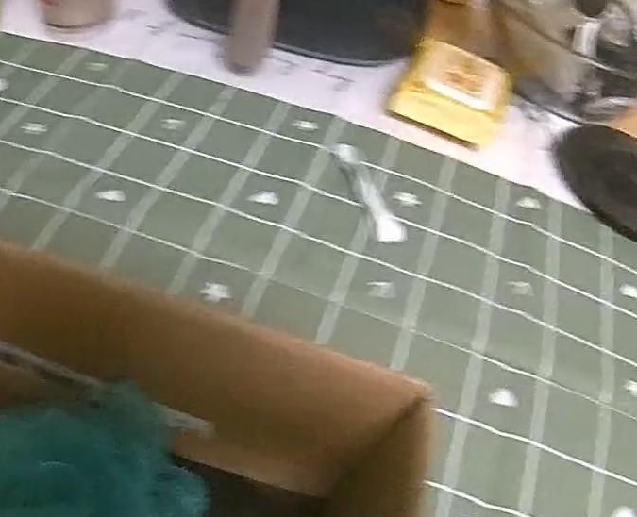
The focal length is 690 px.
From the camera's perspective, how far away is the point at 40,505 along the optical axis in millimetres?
193

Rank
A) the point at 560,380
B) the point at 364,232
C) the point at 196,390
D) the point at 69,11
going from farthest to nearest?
1. the point at 69,11
2. the point at 364,232
3. the point at 560,380
4. the point at 196,390

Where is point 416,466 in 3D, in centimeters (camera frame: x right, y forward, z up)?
(3.0, 20.1, -6.0)

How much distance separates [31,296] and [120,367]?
42mm

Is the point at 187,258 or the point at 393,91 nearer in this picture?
the point at 187,258

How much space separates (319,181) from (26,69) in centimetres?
28.6

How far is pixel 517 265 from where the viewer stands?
522 millimetres

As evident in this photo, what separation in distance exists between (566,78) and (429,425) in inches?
20.20

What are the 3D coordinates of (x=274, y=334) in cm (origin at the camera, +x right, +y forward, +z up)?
(-1.4, 22.6, -2.4)

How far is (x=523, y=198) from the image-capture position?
1.904 feet

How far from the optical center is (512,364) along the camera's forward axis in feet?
1.495

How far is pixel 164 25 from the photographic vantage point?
26.30 inches

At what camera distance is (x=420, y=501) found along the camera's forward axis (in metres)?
0.193

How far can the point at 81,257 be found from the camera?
0.447 m

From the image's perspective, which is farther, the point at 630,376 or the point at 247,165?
the point at 247,165

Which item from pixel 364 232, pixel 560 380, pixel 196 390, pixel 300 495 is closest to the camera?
pixel 196 390

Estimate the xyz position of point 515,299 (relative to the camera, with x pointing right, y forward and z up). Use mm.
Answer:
(142, 497, -27)

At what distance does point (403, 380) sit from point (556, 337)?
0.295 m

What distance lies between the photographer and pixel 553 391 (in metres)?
0.447

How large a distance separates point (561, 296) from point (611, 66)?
23.4 centimetres

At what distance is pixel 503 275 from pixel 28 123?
387mm

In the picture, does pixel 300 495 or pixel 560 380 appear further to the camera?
pixel 560 380

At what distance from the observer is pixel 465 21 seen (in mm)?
788
